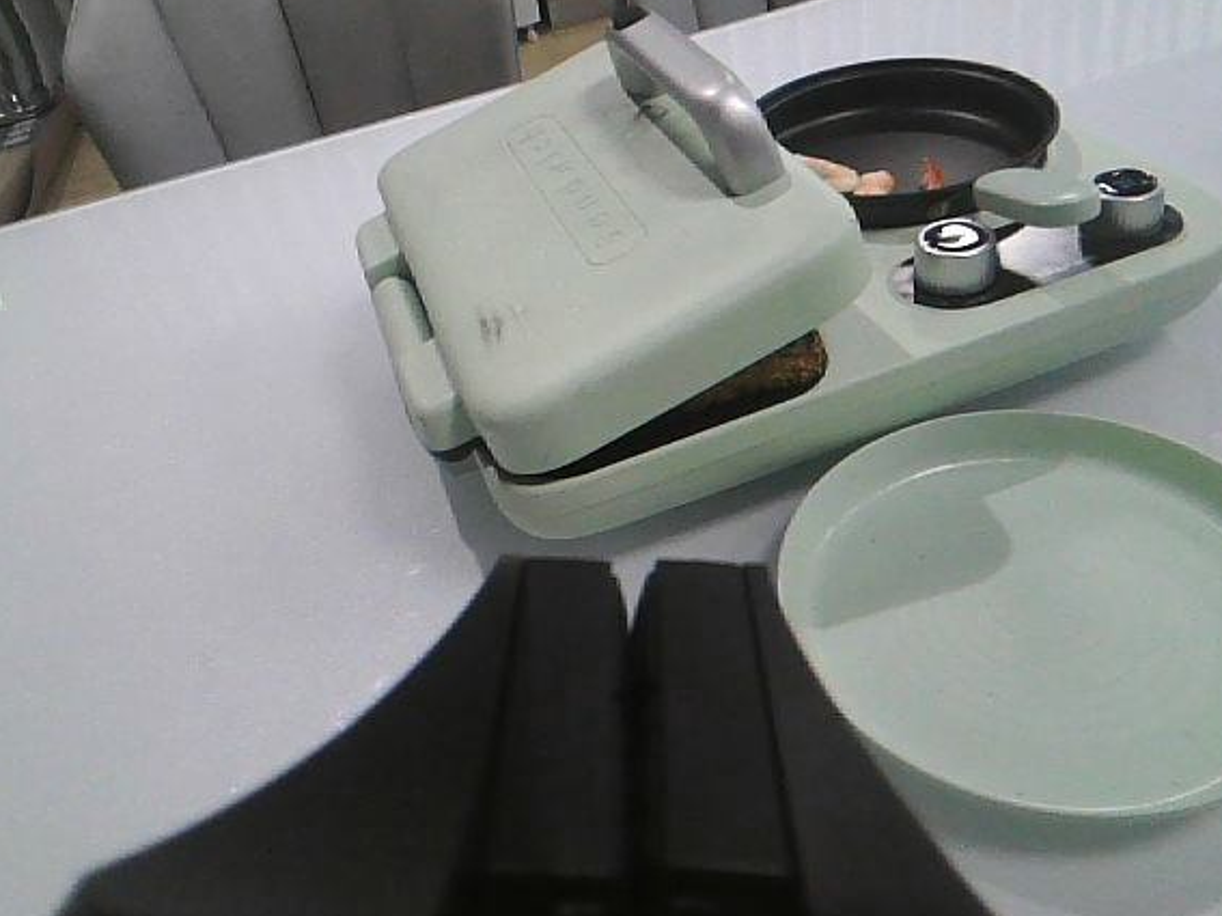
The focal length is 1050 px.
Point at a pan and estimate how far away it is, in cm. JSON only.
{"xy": [962, 115], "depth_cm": 59.5}
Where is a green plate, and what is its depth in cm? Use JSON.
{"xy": [1057, 611], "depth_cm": 38.2}
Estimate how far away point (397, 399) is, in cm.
56.2
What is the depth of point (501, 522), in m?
0.473
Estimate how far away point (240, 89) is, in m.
1.254
